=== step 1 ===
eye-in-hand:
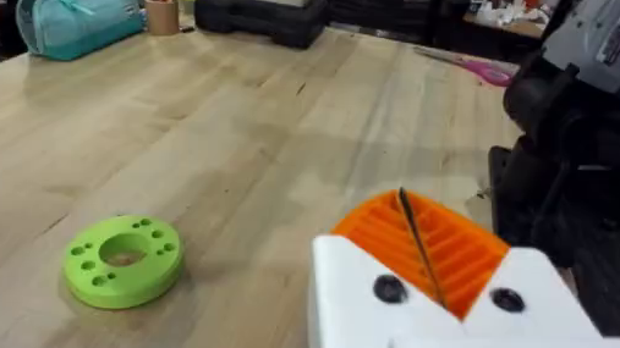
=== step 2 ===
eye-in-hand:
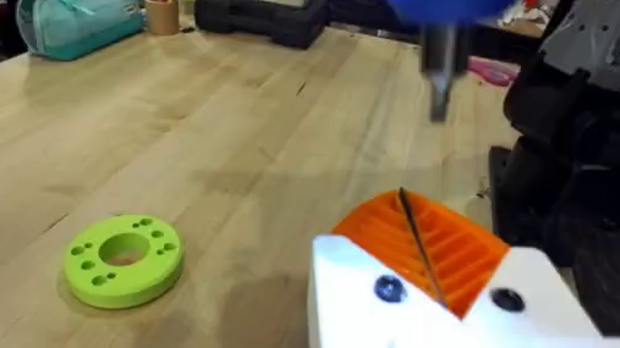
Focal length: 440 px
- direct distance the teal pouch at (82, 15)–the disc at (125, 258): 0.481 meters
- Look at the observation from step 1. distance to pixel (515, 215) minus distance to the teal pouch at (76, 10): -0.207 meters
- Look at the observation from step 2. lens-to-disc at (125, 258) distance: 0.355 meters
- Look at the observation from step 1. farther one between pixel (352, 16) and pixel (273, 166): pixel (352, 16)
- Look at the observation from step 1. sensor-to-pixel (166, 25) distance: 0.809 meters
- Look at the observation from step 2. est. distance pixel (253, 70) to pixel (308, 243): 0.405 meters
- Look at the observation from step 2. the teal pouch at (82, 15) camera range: 0.667 meters
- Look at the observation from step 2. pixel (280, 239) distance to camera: 0.402 meters
